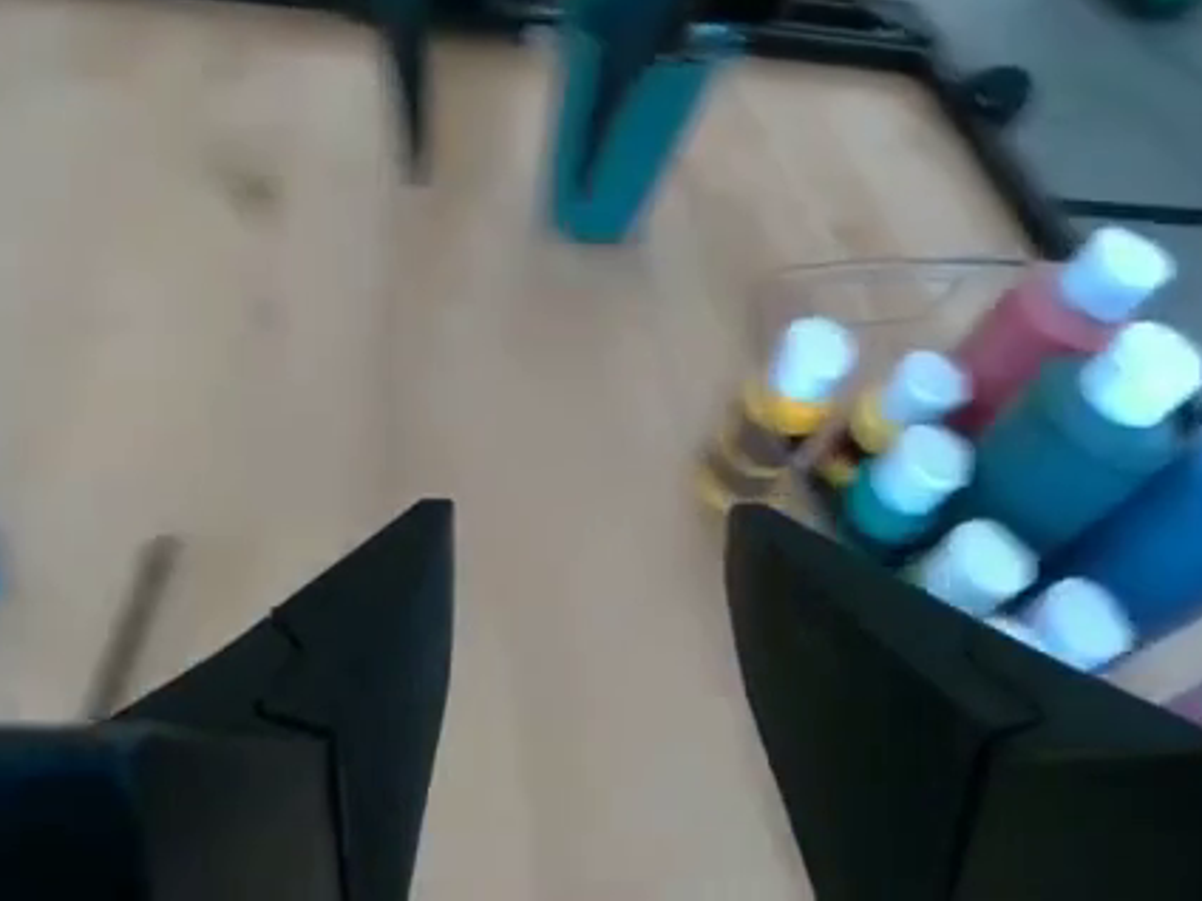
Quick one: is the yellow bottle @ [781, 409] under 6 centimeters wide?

Yes

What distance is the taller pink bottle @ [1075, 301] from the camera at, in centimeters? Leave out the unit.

33

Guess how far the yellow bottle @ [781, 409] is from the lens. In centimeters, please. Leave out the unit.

37

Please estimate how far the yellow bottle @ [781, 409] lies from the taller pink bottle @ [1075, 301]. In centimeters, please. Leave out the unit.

11

